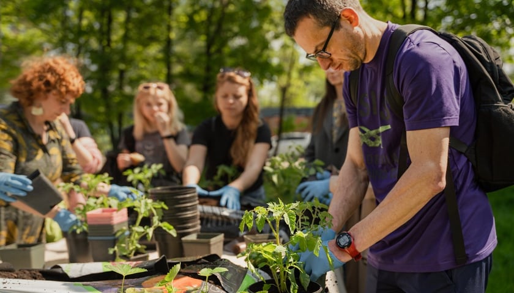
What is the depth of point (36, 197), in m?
2.201
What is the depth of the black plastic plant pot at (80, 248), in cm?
222.3
